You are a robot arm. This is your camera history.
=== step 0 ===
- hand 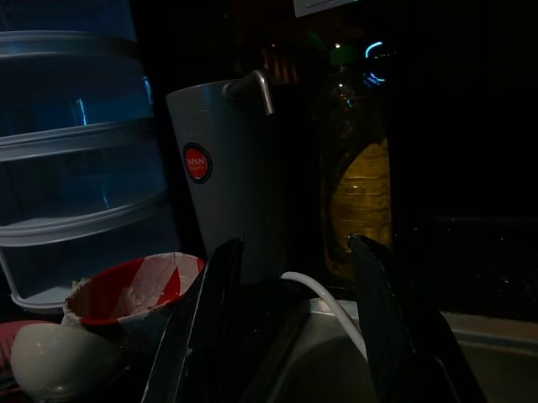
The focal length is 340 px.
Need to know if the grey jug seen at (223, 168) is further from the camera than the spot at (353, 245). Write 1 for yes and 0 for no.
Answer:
1
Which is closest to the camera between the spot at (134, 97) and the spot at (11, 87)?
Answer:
spot at (11, 87)
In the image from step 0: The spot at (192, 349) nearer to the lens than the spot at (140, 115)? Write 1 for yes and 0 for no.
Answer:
1
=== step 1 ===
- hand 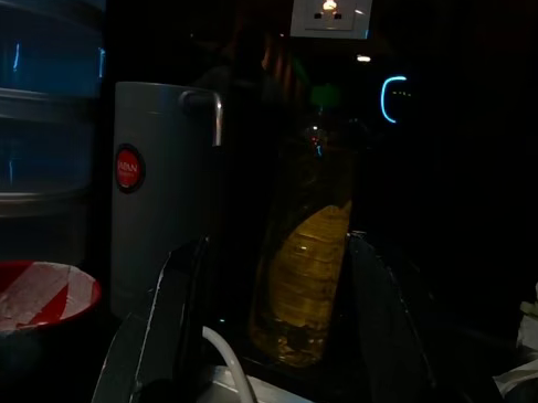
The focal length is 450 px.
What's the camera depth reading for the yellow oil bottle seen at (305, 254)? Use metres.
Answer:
0.441
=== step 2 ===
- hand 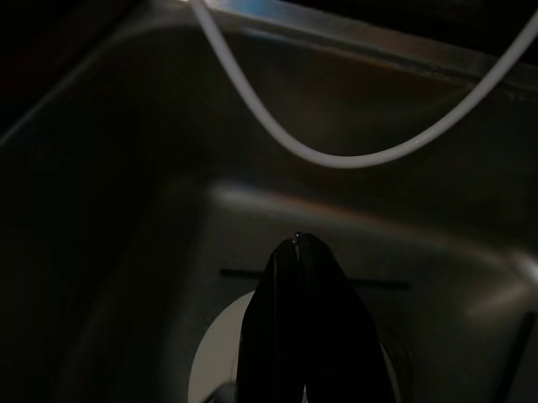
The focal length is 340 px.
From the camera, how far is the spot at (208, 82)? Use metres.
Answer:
0.280
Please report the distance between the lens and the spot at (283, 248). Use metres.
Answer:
0.092
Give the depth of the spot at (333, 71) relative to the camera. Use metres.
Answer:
0.281
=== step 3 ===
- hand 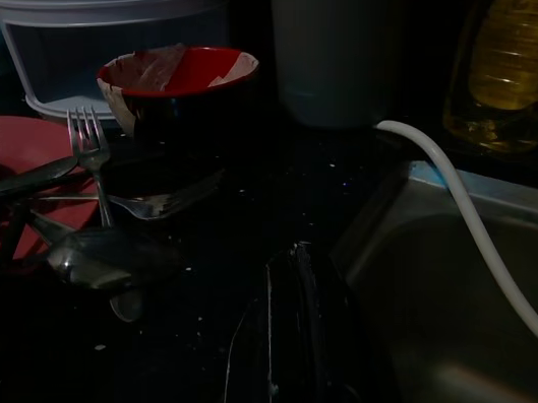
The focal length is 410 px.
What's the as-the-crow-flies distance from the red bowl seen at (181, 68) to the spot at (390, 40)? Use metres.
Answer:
0.187
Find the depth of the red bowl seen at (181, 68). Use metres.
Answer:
0.381
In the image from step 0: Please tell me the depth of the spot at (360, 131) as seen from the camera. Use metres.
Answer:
0.373
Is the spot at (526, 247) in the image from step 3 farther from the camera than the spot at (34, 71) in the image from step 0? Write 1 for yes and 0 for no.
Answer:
0
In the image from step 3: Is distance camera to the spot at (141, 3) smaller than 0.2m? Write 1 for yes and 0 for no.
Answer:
0
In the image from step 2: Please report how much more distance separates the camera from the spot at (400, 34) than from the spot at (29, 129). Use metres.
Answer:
0.097
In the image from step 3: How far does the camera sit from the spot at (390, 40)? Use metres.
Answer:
0.336
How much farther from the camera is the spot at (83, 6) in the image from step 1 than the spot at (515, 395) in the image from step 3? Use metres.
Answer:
0.085
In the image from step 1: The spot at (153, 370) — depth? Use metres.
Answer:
0.068
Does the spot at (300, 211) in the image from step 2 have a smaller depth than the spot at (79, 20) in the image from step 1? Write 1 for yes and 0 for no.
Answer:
1
